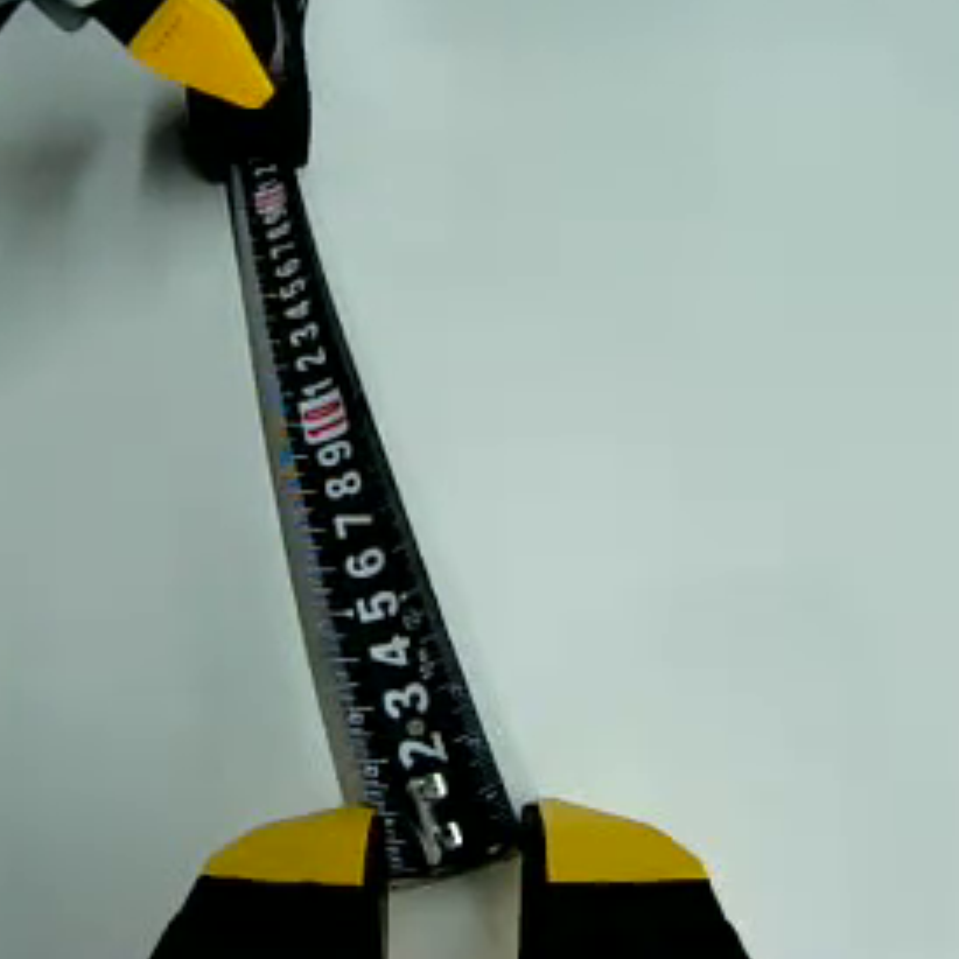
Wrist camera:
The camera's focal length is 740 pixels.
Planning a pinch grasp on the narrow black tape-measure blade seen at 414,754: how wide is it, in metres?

0.026 metres

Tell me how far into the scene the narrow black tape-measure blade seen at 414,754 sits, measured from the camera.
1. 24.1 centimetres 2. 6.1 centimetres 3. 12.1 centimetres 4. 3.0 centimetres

3

